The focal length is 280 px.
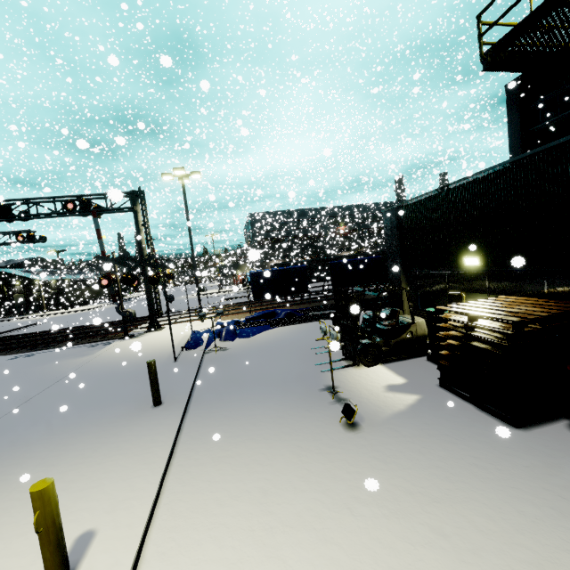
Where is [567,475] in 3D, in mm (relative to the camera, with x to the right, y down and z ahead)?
(3891, 2617, 3922)

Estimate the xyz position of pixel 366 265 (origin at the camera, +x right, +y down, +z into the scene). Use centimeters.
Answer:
(590, -139, 2064)

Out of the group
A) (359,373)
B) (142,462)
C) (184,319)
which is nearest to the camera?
(142,462)

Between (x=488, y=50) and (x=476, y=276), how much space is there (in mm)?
5632

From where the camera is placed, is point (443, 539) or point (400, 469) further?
point (400, 469)

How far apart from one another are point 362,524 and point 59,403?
8771 mm

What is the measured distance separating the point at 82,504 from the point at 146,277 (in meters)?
15.4

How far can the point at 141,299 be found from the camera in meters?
56.4

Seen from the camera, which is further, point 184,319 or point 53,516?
point 184,319

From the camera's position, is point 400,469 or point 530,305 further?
point 530,305

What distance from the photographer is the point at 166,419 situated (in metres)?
6.55

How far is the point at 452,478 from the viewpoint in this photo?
4.10 metres

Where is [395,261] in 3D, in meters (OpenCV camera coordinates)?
(4.48, -0.95, 11.52)

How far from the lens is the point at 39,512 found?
9.73 feet

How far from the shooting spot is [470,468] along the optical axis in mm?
4234

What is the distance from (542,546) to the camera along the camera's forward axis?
306cm

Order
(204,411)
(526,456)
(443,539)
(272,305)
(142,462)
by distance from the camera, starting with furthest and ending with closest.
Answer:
(272,305) → (204,411) → (142,462) → (526,456) → (443,539)

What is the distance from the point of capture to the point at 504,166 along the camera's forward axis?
22.2ft

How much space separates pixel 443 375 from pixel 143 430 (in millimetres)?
6862

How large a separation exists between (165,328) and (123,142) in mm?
16748

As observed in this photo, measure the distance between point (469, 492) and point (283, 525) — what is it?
8.30ft

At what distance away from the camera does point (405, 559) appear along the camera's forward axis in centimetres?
310

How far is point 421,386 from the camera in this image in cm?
695
